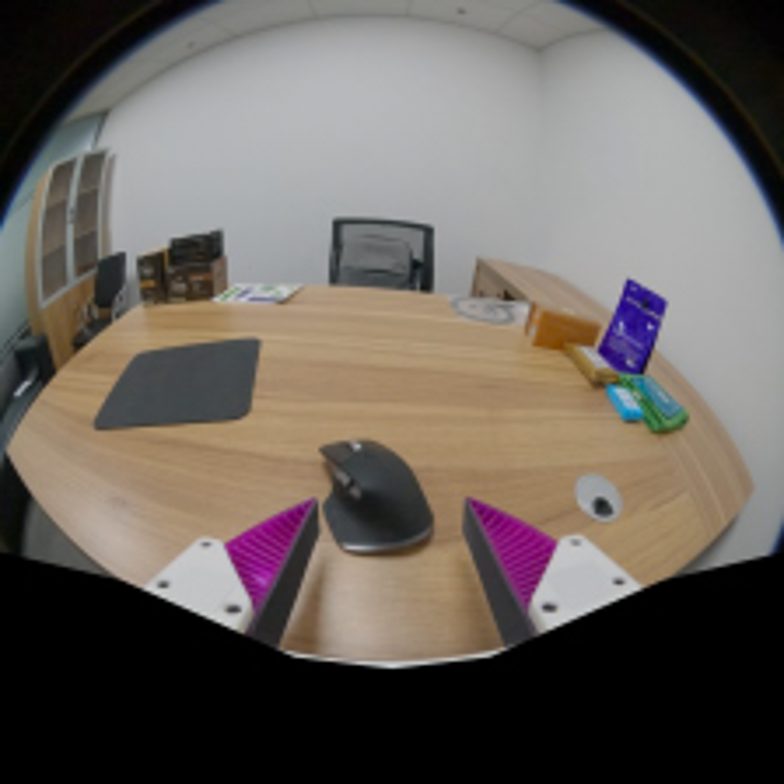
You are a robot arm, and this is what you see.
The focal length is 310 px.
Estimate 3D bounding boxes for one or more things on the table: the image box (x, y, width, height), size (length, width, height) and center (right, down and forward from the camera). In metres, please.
black computer mouse: [318, 441, 116, 112]; [0.108, 0.073, 0.043]; [-0.020, 0.080, 0.237] m

